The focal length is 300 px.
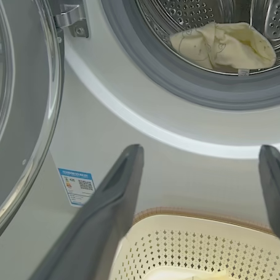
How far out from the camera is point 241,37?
454 millimetres

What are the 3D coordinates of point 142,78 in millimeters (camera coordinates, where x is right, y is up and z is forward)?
(3, 86, 429)

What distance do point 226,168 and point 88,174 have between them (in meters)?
0.249

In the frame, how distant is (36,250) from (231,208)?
370 mm

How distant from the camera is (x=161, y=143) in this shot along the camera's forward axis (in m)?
0.472

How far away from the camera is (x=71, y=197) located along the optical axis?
0.648 meters

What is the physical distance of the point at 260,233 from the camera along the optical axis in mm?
449

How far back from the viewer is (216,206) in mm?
535

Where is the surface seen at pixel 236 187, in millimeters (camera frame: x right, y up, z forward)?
(157, -79, 489)

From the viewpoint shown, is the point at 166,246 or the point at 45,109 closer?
the point at 45,109

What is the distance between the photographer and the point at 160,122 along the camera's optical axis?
469 mm

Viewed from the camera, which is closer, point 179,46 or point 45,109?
point 45,109

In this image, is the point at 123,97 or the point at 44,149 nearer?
the point at 44,149

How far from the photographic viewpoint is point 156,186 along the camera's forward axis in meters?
0.546

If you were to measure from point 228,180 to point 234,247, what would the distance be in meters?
0.109

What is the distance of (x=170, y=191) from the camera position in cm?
54.3

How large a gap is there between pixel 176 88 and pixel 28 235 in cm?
43.6
